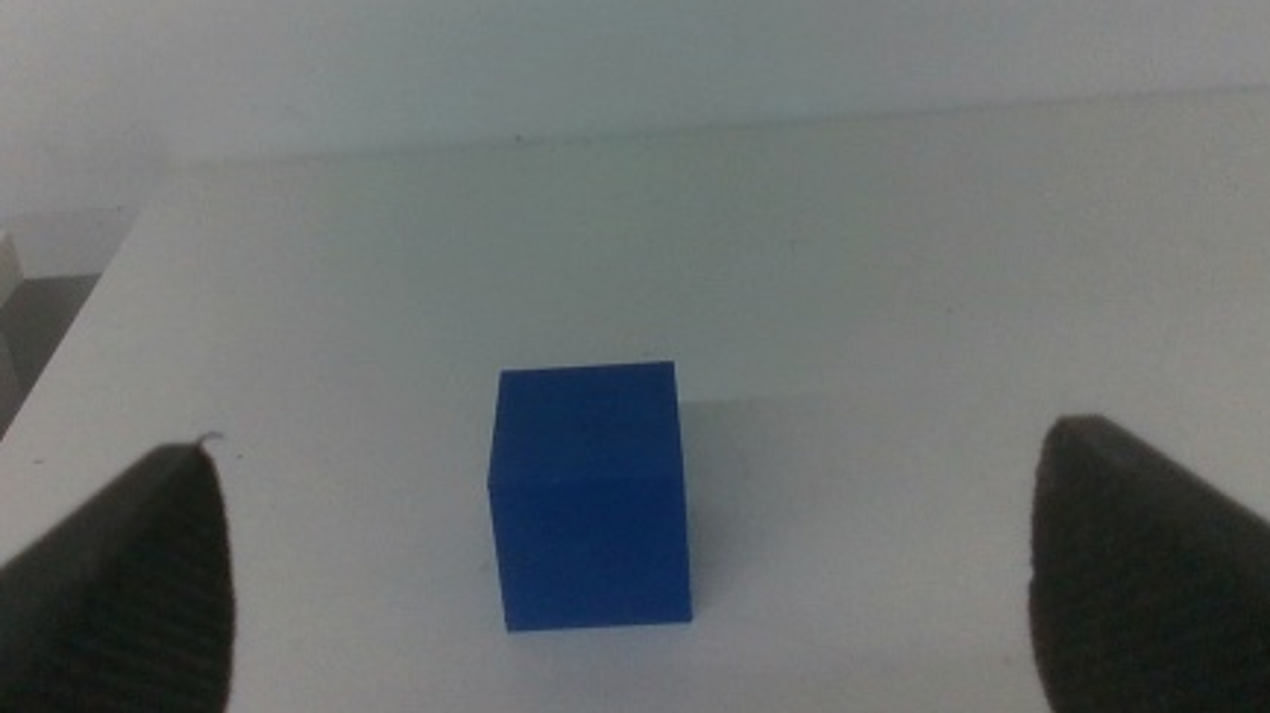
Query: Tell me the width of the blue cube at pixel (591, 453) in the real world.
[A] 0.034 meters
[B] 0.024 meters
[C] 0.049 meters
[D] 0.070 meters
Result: [C] 0.049 meters
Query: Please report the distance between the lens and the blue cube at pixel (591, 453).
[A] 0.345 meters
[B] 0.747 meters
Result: [A] 0.345 meters
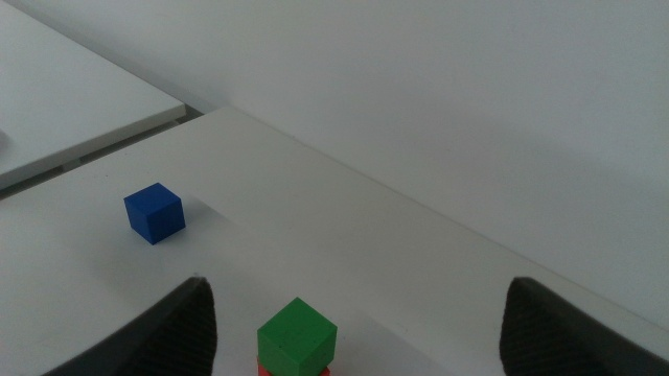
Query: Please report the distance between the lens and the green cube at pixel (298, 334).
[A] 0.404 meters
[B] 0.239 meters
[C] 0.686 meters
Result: [A] 0.404 meters
